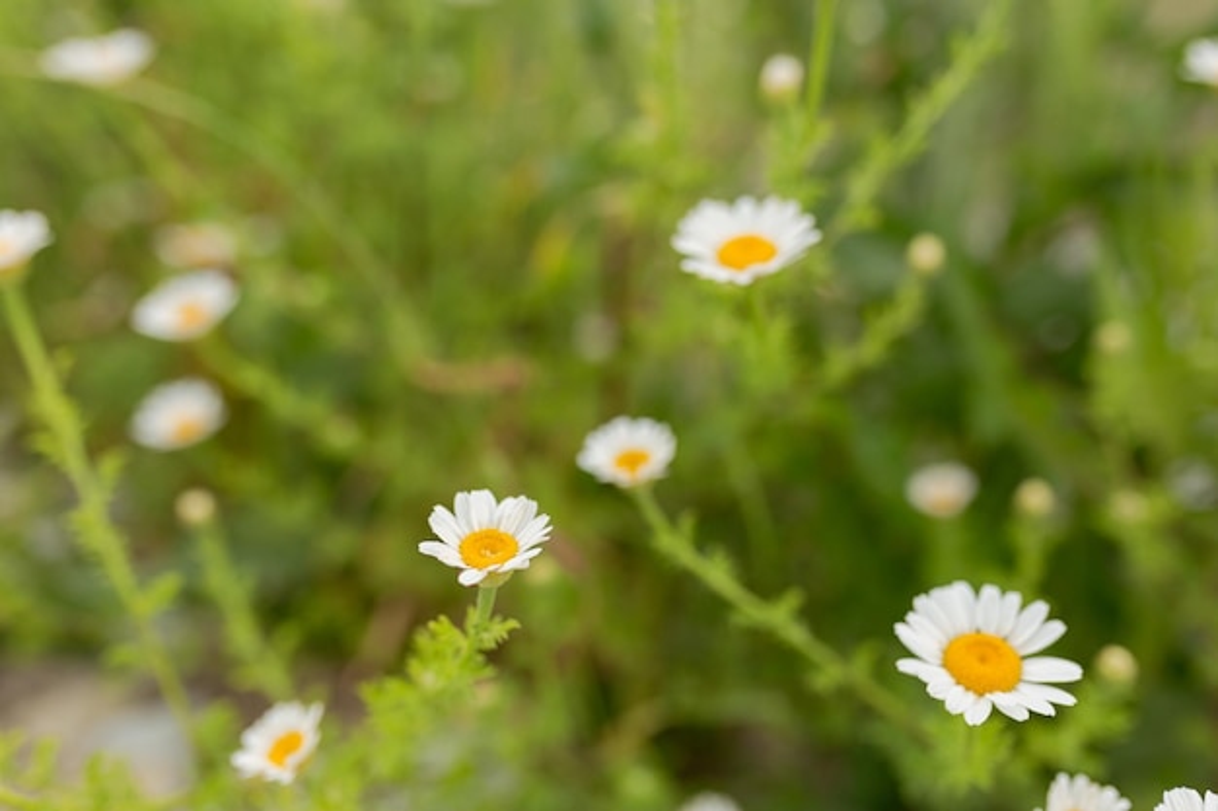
(1) Measure the straight-line distance from the white daisy flower at <985, 652> to the green stem at <769, 615>.
Solution: About 4.8 centimeters
(2) I need to know which is nearer the camera, point <1201, 461> or the yellow disc floret at <983, 664>.
Solution: The yellow disc floret at <983, 664>
(3) Work out how far point <1201, 461> is from the yellow disc floret at <983, 664>.
Solution: About 15.5 centimeters
